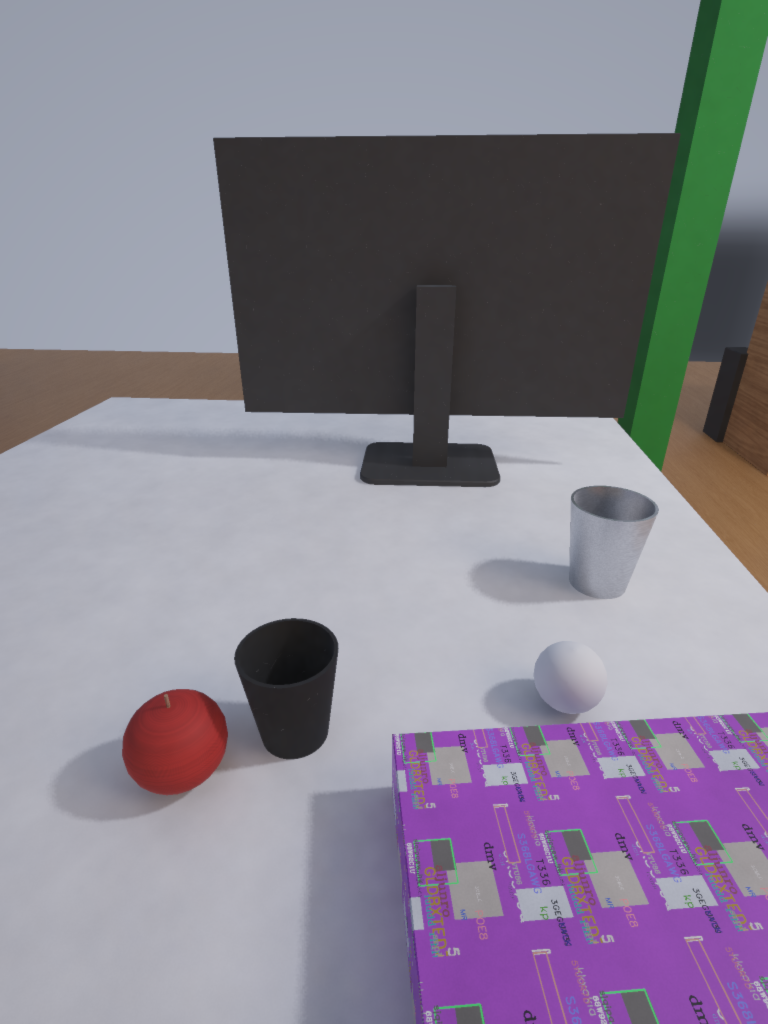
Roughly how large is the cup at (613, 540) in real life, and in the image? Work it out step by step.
Real size ≈ 12.0 cm
Opposite edges: (612, 598), (614, 487)
Size in pixels = sqrt((614 - 612)^2 + (598 - 487)^2) = 111 px
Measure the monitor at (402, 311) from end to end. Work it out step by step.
Real size ≈ 59.7 cm
Opposite edges: (234, 313), (644, 309)
Size in pixels = sqrt((644 - 234)^2 + (313 - 309)^2) = 410 px
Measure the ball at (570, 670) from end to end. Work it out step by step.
Real size ≈ 5.5 cm
Opposite edges: (570, 641), (570, 713)
Size in pixels = 713 - 641 = 72 px
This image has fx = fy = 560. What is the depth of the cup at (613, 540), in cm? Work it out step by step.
Distance from the camera = focal length * real size / size in pixels = 560 * 12.0 / 111 = 60.5 cm
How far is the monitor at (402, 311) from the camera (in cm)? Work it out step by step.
Distance from the camera = focal length * real size / size in pixels = 560 * 59.7 / 410 = 81.5 cm
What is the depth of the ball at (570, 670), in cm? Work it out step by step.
Distance from the camera = focal length * real size / size in pixels = 560 * 5.5 / 72 = 42.8 cm
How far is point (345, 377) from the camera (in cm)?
86.5
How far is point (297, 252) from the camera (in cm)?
78.8
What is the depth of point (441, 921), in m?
0.270
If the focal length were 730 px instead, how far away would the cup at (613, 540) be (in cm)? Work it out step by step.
Distance from the camera = focal length * real size / size in pixels = 730 * 12.0 / 111 = 78.9 cm
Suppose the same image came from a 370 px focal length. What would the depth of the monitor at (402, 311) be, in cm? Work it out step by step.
Distance from the camera = focal length * real size / size in pixels = 370 * 59.7 / 410 = 53.9 cm
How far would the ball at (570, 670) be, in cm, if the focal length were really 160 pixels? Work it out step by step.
Distance from the camera = focal length * real size / size in pixels = 160 * 5.5 / 72 = 12.2 cm
